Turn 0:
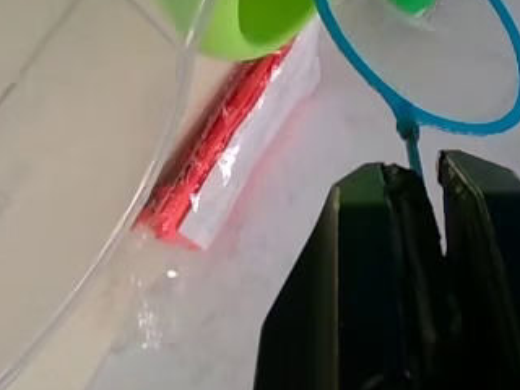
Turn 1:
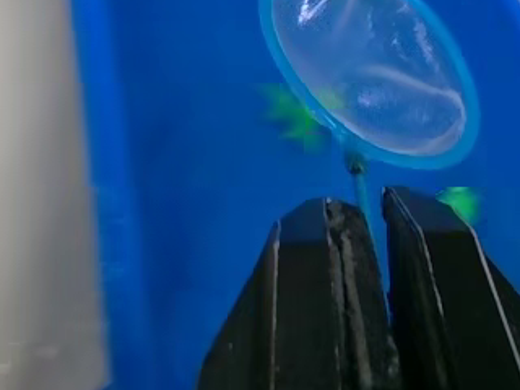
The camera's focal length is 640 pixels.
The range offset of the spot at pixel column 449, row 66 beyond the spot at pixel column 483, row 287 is 134 millimeters.
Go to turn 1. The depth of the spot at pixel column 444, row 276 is 67 millimeters.
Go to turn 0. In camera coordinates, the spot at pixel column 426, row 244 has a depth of 75 millimeters.
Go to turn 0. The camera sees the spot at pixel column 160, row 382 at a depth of 696 millimeters.
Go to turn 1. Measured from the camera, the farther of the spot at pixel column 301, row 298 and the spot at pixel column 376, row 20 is the spot at pixel column 376, row 20.
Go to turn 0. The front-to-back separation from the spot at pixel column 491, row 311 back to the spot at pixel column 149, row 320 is 639 millimeters.
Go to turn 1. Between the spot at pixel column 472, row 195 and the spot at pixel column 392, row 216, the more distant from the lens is the spot at pixel column 472, row 195.
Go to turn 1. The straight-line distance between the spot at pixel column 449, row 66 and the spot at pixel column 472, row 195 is 109 millimeters.
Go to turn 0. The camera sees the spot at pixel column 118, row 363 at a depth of 700 millimeters.
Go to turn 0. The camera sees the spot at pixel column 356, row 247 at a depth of 68 millimeters.
